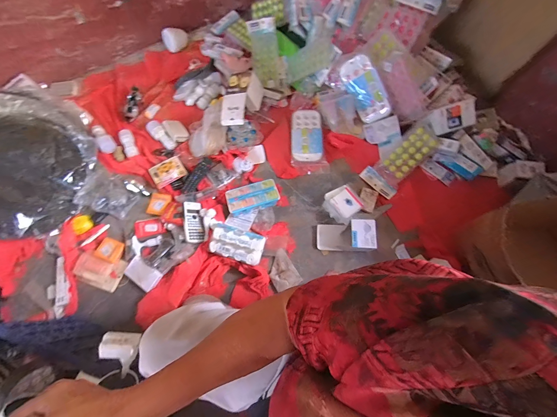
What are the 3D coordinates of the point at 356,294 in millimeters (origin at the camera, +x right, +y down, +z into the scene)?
(70, 77, 224)

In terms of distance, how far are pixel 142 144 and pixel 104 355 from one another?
816 millimetres

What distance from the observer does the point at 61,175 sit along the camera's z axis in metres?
0.96

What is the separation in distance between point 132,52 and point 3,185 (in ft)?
2.58

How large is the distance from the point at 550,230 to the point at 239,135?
1.18 m

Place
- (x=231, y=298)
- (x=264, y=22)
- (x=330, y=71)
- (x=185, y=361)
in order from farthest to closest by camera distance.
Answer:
(x=264, y=22) > (x=330, y=71) > (x=231, y=298) > (x=185, y=361)

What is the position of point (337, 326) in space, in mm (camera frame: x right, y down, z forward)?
(49, 97, 207)

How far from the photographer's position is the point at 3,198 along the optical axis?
0.86 meters

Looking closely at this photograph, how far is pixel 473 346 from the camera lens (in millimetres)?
127

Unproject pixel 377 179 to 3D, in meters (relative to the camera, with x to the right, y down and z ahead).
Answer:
(0.386, -0.112, 0.976)

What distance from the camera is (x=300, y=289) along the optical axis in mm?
300

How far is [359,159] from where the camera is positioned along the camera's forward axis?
99.7cm

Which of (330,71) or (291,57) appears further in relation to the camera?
(291,57)

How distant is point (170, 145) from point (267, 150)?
402mm

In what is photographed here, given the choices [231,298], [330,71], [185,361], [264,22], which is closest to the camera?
[185,361]

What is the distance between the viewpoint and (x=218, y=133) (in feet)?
3.30

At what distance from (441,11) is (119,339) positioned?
4.947ft

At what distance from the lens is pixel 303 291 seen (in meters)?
0.29

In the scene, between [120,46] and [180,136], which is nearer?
[180,136]

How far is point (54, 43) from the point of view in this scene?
1.09 m

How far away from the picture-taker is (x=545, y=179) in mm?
912

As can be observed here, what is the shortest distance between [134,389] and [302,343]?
0.564 ft

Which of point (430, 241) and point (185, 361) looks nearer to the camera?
point (185, 361)
